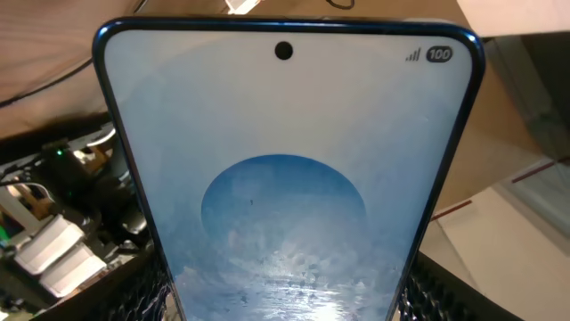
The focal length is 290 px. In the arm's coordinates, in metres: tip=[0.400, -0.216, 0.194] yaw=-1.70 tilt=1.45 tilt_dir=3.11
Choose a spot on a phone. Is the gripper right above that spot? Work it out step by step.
Phone: at (285, 179)
Spot straight below the gripper: (284, 263)
Error right in the image ≈ 0.021 m
Error up in the image ≈ 0.013 m
Image right, in the arm's axes = (cos(yaw), sin(yaw)) = (cos(-1.70), sin(-1.70)) = (-0.129, -0.992)
Image up, in the arm's axes = (-sin(yaw), cos(yaw)) = (0.992, -0.129)
Move = error right × image right + error up × image up = 0.021 × (-0.129, -0.992) + 0.013 × (0.992, -0.129) = (0.010, -0.023) m
New position = tip + move = (0.400, -0.216) + (0.010, -0.023) = (0.410, -0.239) m
Distance to move = √(0.010² + (-0.023)²) = 0.025 m
Lined up (within 0.02 m)? 0.025 ≥ 0.02, so no
